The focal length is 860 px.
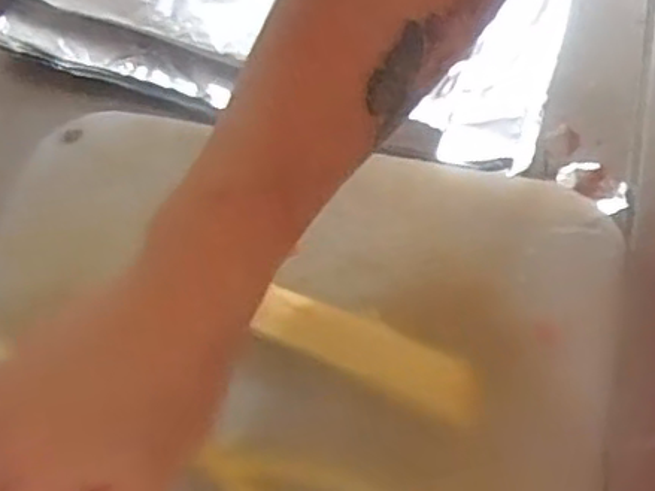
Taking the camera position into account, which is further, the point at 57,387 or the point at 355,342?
the point at 355,342

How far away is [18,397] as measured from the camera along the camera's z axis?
0.30m

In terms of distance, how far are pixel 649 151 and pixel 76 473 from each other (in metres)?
0.31

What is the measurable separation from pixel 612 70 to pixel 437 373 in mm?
202

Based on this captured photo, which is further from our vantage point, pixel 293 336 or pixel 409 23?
pixel 293 336

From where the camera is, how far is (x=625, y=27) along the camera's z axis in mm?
461

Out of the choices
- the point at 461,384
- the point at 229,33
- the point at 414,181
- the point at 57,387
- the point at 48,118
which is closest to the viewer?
the point at 57,387

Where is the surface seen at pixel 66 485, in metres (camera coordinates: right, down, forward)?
(-0.089, 0.082, 0.299)

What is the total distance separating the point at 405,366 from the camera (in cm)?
37.0

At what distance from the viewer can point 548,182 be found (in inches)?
16.80

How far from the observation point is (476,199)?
0.42 metres

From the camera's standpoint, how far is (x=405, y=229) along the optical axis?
408 mm

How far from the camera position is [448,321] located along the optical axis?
381 mm

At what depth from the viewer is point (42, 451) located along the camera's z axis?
300 mm

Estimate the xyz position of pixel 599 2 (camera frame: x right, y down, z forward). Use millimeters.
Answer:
(150, -135, 468)

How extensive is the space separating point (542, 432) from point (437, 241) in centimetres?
10.0

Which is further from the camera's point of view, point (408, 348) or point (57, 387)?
point (408, 348)

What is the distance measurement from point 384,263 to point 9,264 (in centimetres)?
17.8

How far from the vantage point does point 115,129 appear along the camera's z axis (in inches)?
17.51

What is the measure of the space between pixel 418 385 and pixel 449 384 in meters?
0.01

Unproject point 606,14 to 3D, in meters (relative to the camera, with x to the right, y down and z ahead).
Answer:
(0.154, -0.127, 0.465)

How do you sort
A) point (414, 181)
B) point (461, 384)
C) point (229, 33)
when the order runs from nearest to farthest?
point (461, 384) < point (414, 181) < point (229, 33)
